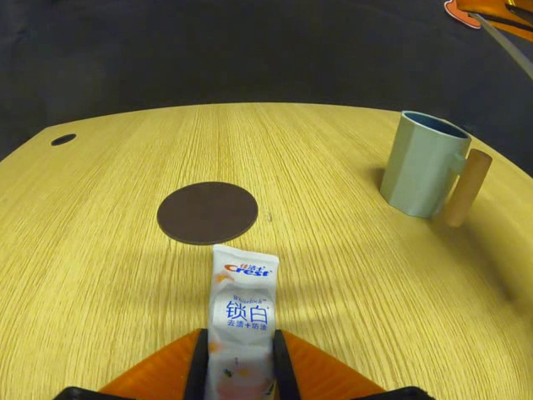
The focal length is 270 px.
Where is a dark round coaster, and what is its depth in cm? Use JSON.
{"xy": [209, 211], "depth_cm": 25.4}
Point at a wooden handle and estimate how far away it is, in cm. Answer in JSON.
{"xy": [460, 207], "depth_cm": 18.2}
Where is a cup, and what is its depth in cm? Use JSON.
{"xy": [430, 159], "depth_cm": 19.5}
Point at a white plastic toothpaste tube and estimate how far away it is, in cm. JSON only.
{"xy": [238, 397], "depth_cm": 10.4}
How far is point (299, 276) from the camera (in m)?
0.193
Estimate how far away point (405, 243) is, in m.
0.215
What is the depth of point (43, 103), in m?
0.452
